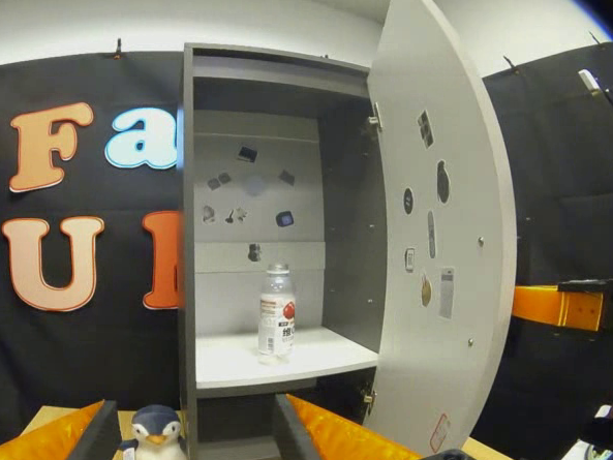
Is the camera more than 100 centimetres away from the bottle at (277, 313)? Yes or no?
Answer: no
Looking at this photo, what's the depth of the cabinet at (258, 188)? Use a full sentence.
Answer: From the lens, the cabinet at (258, 188) is about 82 centimetres away.
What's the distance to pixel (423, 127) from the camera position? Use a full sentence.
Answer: From the lens, pixel (423, 127) is about 50 centimetres away.
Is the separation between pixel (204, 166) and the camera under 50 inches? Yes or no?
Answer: yes
